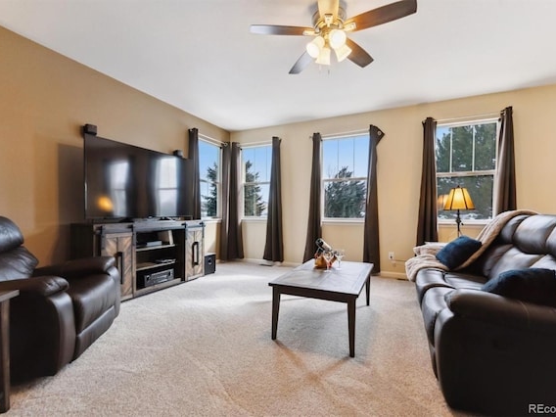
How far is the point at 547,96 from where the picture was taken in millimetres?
3390

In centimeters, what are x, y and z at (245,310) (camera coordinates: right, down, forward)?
(-33, 103, 269)

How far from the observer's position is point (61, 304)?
5.16 feet

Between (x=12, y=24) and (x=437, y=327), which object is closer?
(x=437, y=327)

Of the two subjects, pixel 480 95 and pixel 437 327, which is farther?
pixel 480 95

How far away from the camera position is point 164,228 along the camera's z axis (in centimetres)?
344

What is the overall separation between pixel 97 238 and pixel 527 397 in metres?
3.36

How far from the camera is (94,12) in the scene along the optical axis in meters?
2.18

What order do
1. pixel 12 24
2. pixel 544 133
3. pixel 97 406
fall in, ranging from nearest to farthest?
1. pixel 97 406
2. pixel 12 24
3. pixel 544 133

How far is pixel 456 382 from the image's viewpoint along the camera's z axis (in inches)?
51.2

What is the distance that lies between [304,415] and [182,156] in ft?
12.8

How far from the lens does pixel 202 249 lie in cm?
410

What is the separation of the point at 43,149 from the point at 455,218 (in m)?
5.15

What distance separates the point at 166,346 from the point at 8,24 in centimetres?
308

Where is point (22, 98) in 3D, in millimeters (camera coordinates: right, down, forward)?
(-2404, -1035, 2510)

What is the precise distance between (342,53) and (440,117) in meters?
2.51

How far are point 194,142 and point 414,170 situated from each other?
3530 millimetres

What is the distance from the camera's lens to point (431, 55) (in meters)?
2.75

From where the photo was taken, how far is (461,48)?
262cm

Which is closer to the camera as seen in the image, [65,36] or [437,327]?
[437,327]

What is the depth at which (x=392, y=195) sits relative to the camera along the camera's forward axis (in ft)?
13.8

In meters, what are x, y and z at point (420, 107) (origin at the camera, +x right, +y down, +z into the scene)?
(2.16, -1.54, 4.02)

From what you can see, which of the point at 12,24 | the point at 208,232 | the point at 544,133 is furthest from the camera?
the point at 208,232
